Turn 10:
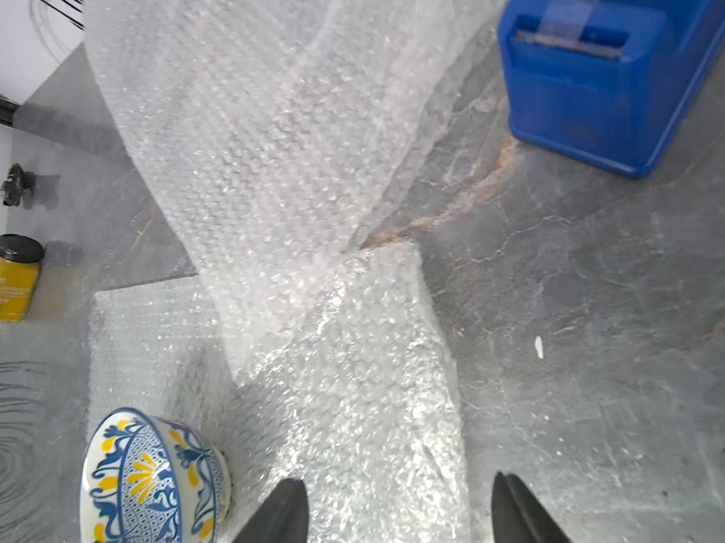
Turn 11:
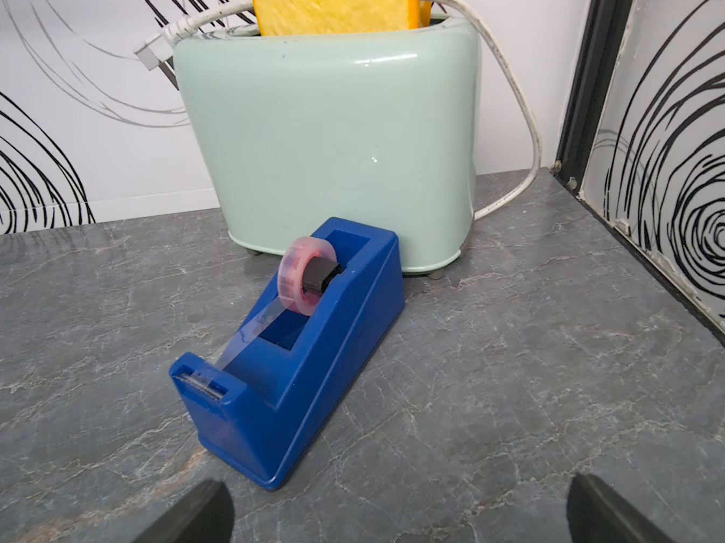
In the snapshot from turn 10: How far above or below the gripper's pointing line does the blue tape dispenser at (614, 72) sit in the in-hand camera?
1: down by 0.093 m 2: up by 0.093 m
2
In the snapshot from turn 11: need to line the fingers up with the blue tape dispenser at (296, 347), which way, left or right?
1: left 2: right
1
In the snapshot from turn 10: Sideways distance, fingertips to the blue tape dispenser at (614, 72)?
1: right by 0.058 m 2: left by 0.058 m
1
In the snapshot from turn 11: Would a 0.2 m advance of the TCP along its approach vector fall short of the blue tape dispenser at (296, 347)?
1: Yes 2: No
2
